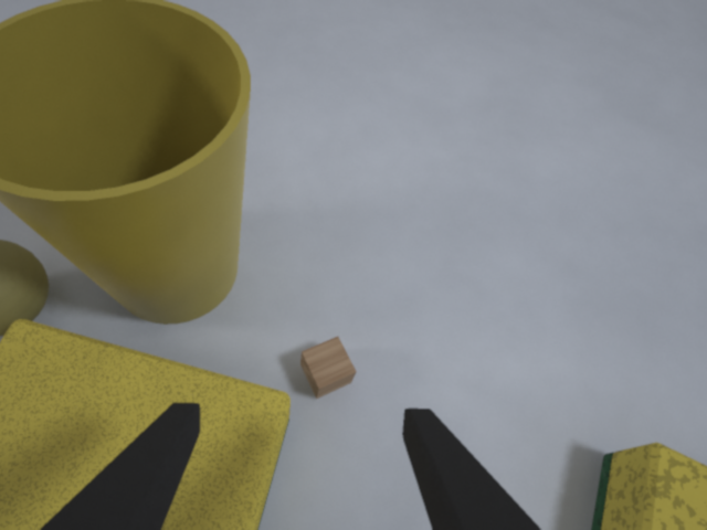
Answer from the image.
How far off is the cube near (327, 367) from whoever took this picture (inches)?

7.8 inches.

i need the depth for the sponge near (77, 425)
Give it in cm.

15.6 centimetres.

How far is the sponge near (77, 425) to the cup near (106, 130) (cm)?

11.7 centimetres.

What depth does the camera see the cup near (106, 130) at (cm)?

18.6 centimetres.

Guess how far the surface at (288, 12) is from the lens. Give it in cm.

34.7 centimetres.

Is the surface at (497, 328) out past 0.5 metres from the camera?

No.

